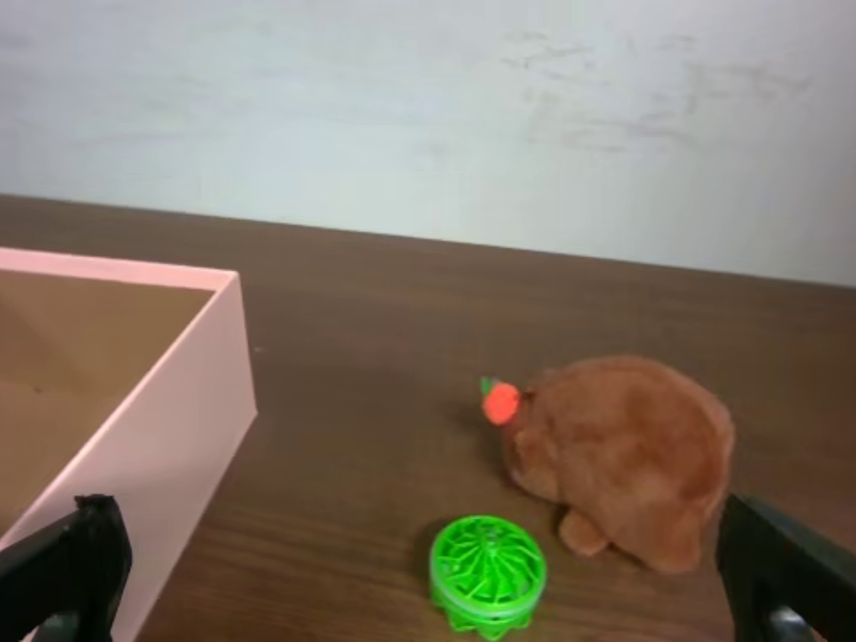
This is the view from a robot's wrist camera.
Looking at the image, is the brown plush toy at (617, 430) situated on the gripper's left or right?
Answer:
Right.
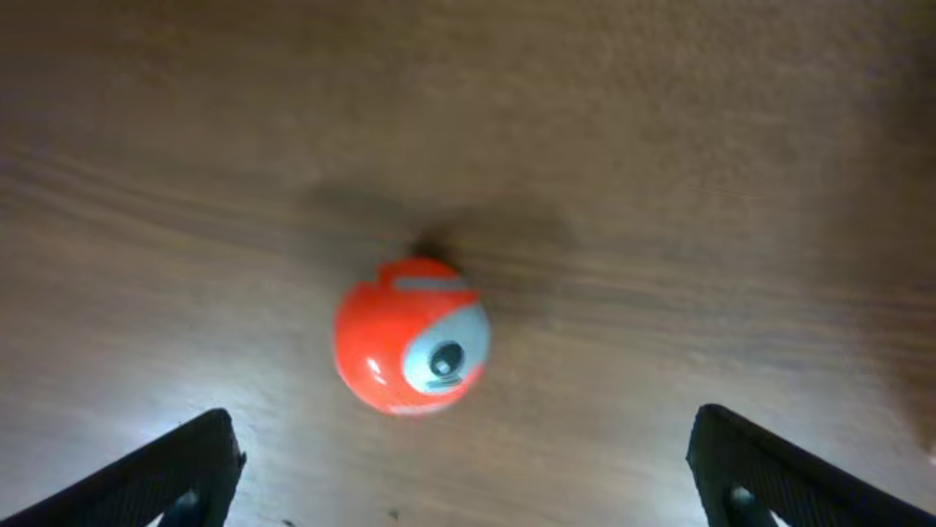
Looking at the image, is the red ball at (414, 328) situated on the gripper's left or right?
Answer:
Left.
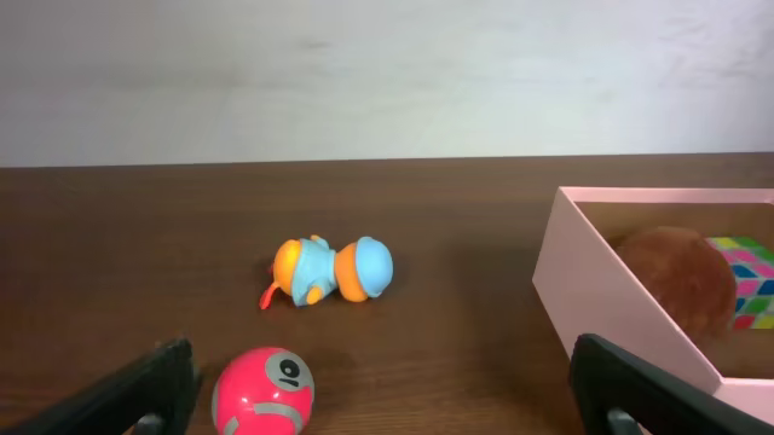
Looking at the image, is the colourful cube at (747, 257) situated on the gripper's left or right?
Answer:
Right.
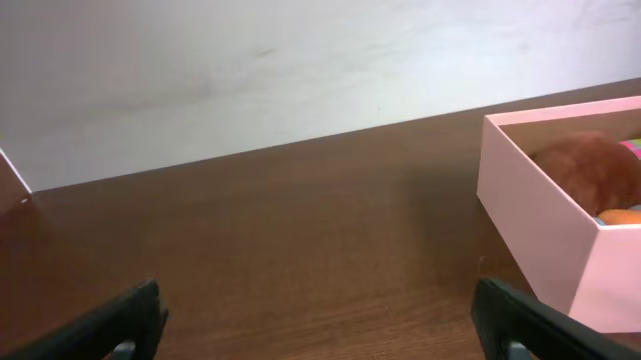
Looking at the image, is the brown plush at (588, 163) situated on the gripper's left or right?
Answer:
Right.
